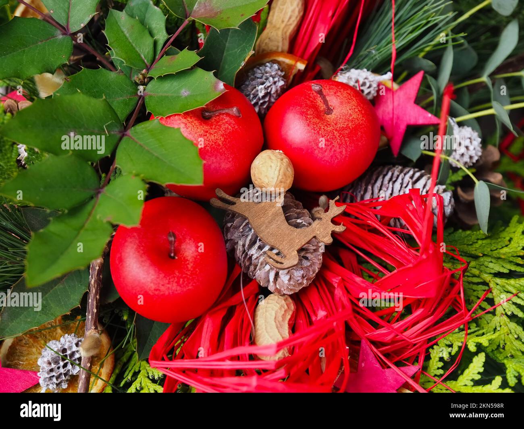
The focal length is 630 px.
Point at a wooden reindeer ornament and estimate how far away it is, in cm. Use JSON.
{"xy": [280, 228], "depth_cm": 21.0}
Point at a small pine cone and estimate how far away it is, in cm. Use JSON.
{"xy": [396, 186], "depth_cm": 23.9}
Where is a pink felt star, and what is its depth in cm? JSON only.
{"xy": [402, 111], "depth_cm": 24.1}
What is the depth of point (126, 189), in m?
0.18
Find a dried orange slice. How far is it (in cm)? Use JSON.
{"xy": [277, 57], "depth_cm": 23.4}
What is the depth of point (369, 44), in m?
0.25
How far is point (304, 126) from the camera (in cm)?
21.3
